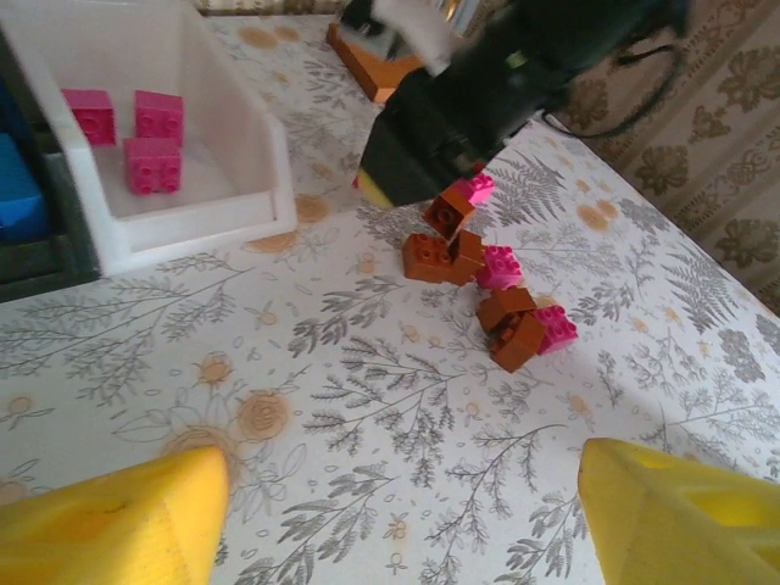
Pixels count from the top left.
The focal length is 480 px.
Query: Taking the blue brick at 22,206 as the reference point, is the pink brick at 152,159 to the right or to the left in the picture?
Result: right
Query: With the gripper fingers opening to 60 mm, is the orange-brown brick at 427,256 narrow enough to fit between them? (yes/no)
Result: yes
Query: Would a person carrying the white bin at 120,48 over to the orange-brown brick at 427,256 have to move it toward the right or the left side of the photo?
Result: right
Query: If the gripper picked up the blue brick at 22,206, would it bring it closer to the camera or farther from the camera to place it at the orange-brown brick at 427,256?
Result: farther
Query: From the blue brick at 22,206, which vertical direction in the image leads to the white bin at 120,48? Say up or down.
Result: up
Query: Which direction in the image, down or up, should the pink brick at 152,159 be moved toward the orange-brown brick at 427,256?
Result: down
